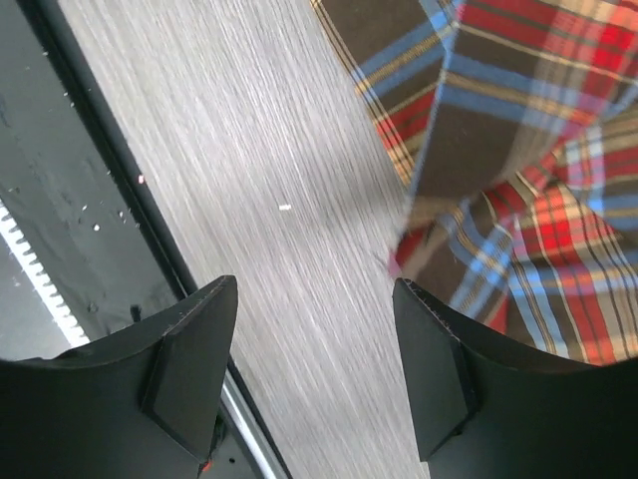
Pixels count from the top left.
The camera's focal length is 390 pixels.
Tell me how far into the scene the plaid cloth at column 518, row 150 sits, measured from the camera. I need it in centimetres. 18.2
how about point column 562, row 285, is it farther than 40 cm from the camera No.
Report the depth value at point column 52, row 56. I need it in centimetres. 27.8
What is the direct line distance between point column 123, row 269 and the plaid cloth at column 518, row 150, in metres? 0.301
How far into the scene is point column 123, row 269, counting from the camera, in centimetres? 32.3
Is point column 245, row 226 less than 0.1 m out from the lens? No.
